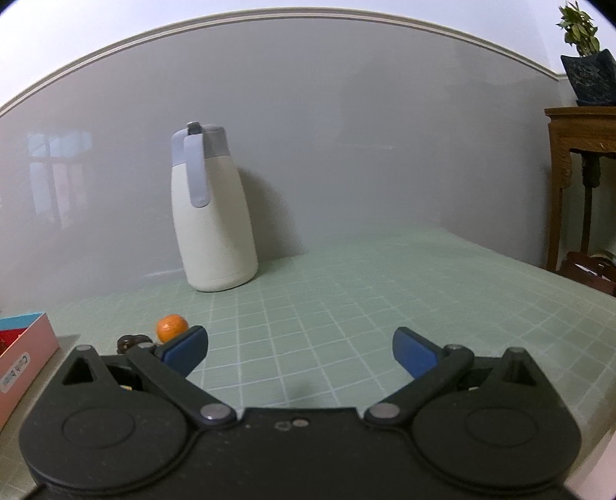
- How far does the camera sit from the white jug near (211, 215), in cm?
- About 40.1 cm
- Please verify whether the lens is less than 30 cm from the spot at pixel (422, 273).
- No
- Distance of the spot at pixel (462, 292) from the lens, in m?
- About 0.320 m
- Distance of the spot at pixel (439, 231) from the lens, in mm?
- About 592 mm
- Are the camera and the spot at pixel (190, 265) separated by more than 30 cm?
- Yes
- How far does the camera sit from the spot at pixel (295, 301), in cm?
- About 37.7 cm
